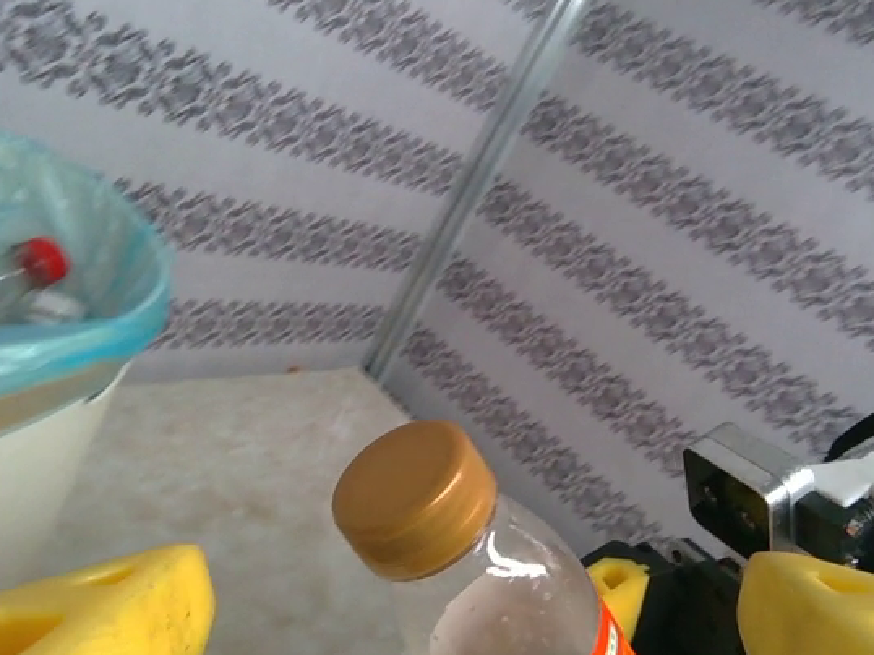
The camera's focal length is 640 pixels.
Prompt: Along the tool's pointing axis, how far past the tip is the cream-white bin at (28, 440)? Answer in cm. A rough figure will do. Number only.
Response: 18

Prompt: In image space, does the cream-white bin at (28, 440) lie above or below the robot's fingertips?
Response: above

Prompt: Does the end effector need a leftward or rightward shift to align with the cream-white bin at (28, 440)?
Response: left

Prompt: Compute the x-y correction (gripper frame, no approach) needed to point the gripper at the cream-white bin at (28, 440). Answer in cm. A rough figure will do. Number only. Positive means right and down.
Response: (-21, 10)

